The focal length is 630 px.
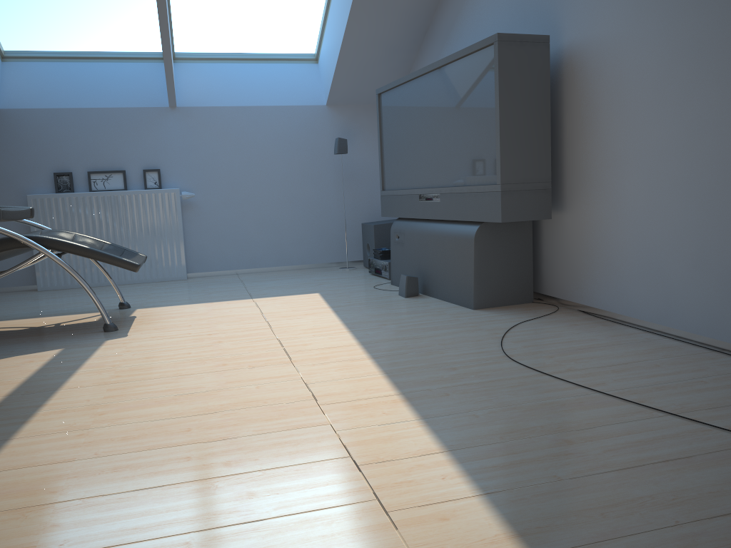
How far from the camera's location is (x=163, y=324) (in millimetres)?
3578

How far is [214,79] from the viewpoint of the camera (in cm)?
570

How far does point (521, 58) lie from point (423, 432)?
2203mm

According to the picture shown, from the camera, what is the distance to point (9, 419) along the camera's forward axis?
2073mm

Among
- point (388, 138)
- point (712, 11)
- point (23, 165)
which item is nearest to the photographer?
point (712, 11)

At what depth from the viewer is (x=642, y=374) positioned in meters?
2.24

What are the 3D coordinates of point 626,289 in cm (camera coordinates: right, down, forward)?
(124, 7, 300)

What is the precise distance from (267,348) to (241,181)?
124 inches

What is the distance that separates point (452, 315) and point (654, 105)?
4.65 ft

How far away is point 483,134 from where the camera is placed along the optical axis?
340cm

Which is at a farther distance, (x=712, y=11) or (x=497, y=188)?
(x=497, y=188)

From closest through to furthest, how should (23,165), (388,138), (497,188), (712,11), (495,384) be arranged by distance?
1. (495,384)
2. (712,11)
3. (497,188)
4. (388,138)
5. (23,165)

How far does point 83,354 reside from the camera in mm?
2946

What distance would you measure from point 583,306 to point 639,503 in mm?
2106

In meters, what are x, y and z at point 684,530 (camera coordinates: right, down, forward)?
(0.62, 0.50, 1.23)

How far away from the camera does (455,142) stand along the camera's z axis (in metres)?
3.70

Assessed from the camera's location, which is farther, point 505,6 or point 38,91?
point 38,91

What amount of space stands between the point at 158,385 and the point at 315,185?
3.74 metres

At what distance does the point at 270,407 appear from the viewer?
81.8 inches

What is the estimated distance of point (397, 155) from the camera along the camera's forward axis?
450 cm

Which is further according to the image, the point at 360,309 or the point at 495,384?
the point at 360,309

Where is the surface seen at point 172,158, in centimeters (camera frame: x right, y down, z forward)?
(-169, -101, 554)

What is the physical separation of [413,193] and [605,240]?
1.48 meters
